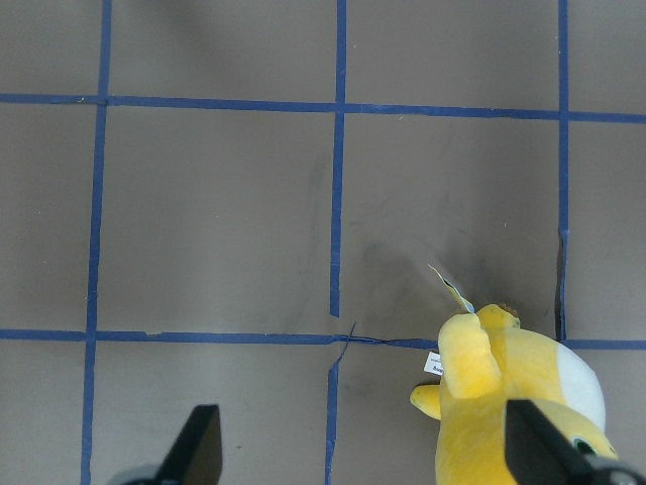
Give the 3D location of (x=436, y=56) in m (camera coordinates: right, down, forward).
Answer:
(0.116, -0.194, 0.484)

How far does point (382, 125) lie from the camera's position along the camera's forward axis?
1.575 ft

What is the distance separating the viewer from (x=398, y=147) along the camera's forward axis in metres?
0.480

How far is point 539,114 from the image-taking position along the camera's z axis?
0.484 m

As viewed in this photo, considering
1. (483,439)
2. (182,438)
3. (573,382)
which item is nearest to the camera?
(182,438)

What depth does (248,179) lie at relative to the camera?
47.5cm

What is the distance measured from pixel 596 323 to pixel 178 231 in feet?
1.426

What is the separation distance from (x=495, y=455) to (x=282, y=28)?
0.427 meters

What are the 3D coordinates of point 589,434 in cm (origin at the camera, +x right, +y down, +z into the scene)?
(16.5, 11.8, 28.9)

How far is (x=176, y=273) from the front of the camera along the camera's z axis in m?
0.470

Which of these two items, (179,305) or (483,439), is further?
(179,305)

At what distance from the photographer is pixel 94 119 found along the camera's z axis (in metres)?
0.473

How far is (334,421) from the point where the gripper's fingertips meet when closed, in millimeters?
330

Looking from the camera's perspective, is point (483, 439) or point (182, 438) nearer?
point (182, 438)

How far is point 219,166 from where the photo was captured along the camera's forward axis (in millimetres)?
475

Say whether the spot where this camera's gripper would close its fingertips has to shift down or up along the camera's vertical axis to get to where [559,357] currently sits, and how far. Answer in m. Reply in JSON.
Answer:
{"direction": "down", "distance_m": 0.031}

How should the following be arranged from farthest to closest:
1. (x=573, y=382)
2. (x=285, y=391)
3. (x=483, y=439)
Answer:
(x=285, y=391), (x=573, y=382), (x=483, y=439)

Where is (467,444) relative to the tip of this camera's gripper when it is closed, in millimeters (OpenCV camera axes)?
(80, 71, 142)

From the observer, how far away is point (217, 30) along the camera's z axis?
1.572 ft

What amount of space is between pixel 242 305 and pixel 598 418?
0.318 meters

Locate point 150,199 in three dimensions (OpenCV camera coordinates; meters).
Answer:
(-0.175, -0.045, 0.472)

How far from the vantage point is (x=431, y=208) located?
18.83 inches

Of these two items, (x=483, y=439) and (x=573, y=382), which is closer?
(x=483, y=439)

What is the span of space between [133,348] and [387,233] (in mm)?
278

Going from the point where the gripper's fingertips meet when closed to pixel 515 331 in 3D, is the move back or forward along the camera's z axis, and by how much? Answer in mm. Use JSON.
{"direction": "forward", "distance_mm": 238}

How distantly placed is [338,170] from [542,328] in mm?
263
